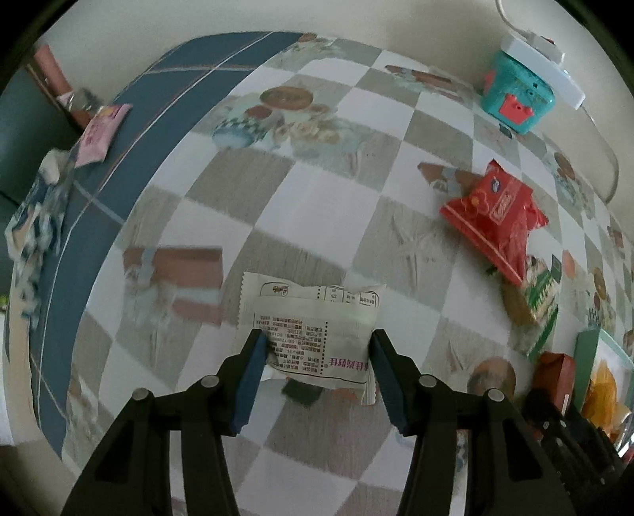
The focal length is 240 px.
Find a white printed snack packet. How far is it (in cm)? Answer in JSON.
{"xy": [313, 314], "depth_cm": 11.8}
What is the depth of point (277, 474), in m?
0.112
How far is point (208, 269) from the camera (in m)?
0.144
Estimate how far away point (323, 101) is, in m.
0.183
